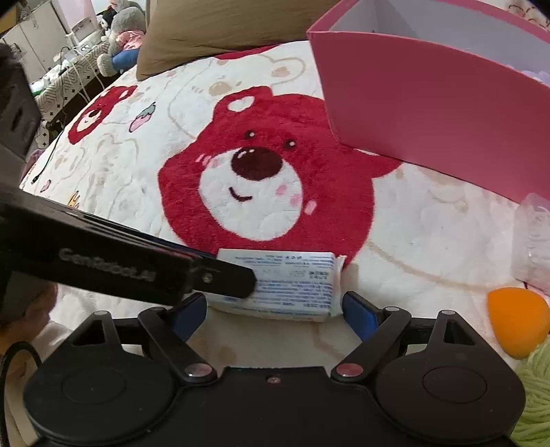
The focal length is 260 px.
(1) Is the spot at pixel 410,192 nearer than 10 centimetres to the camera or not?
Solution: nope
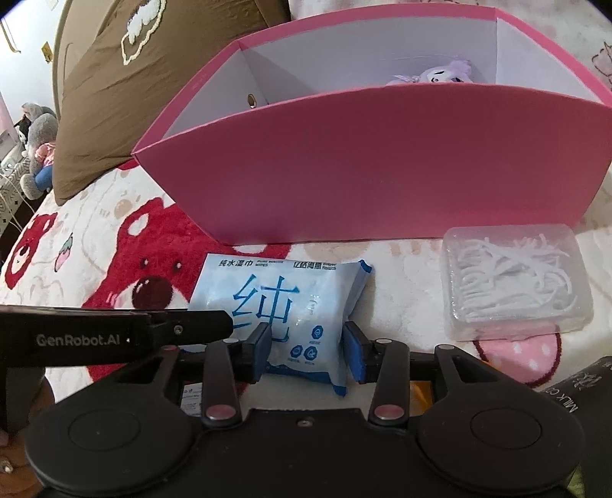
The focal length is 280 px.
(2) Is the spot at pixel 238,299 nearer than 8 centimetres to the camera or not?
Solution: nope
